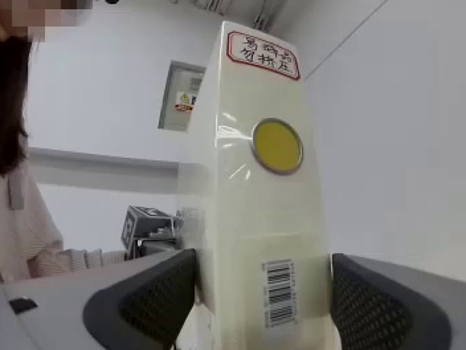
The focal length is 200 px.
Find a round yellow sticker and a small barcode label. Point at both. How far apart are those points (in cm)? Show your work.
Round yellow sticker: pixel (276, 145), depth: about 10.1 cm
Small barcode label: pixel (278, 296), depth: about 8.2 cm
Difference in the image plane: about 7.2 cm
Depth difference = 10.1 - 8.2 = 1.9 cm
Total distance = sqrt(difference in the image plane^2 + depth difference^2) = sqrt(7.2^2 + 1.9^2) = 7.4 cm
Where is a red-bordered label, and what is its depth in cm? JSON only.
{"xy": [265, 52], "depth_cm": 10.7}
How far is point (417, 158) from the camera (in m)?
0.68
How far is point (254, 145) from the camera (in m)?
0.10
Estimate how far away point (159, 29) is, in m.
1.21
